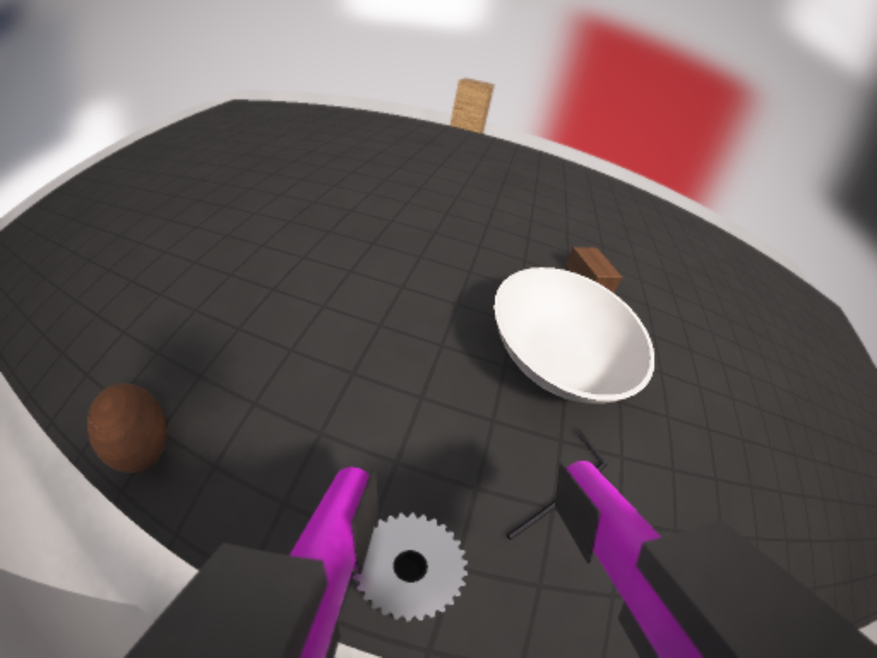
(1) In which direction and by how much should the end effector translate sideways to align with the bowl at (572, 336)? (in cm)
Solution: The horizontal offset in the image from the tool tip to the bowl at (572, 336) is 7.6 centimetres right.
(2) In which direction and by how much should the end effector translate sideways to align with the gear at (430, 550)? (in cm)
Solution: The horizontal offset in the image from the tool tip to the gear at (430, 550) is 1.3 centimetres left.
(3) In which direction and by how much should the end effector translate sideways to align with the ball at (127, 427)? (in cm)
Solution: The horizontal offset in the image from the tool tip to the ball at (127, 427) is 13.2 centimetres left.
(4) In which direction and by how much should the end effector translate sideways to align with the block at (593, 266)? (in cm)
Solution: The horizontal offset in the image from the tool tip to the block at (593, 266) is 10.8 centimetres right.
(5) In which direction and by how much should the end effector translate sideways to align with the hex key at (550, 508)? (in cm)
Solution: The horizontal offset in the image from the tool tip to the hex key at (550, 508) is 4.0 centimetres right.
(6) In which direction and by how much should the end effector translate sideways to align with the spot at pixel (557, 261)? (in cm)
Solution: The horizontal offset in the image from the tool tip to the spot at pixel (557, 261) is 8.9 centimetres right.
